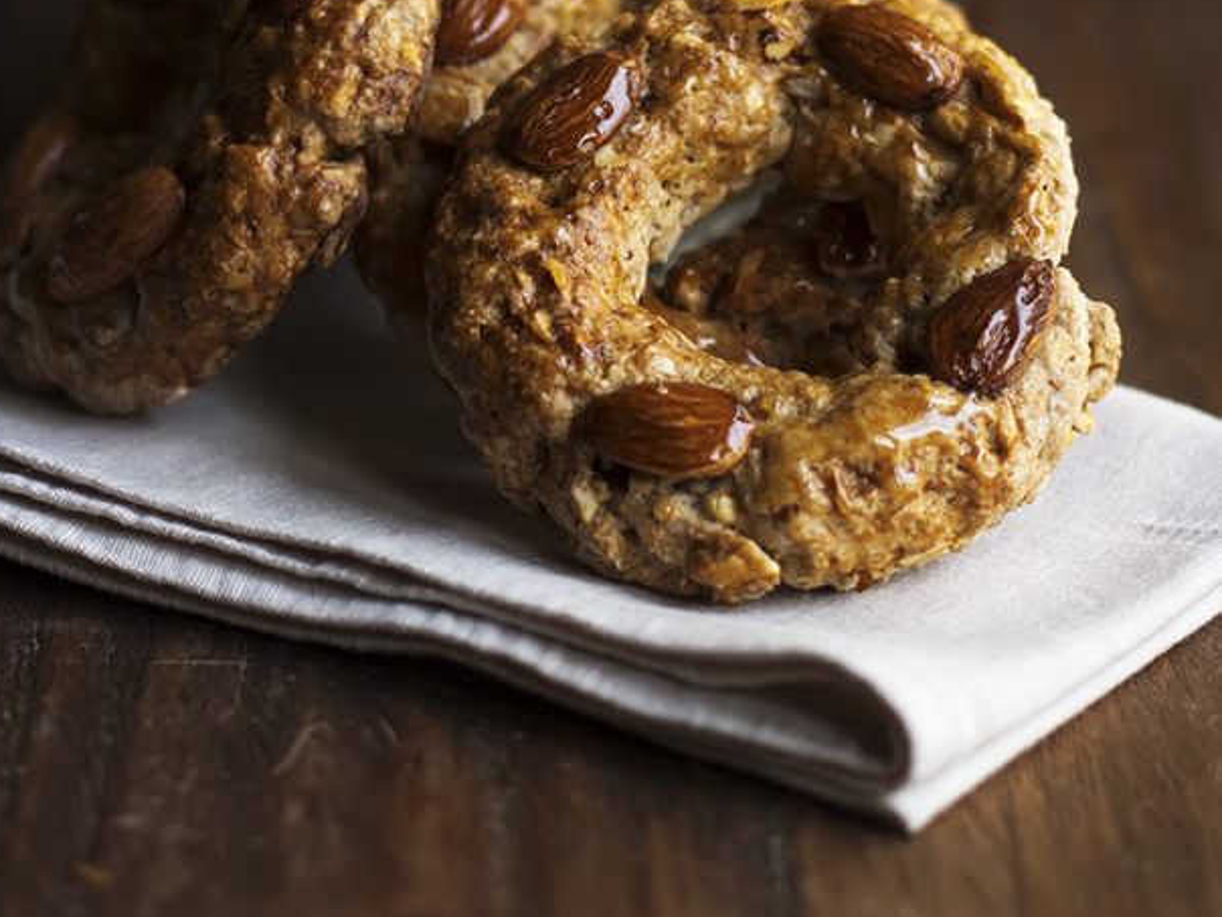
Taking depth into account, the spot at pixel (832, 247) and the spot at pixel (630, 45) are 45 mm apart.
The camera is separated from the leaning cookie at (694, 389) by 489 mm.
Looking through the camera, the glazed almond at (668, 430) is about 484 mm away.
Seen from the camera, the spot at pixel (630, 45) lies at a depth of 527 mm.
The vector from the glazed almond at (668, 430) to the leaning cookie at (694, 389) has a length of 8 mm.
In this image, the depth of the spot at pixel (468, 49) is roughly 541 mm.
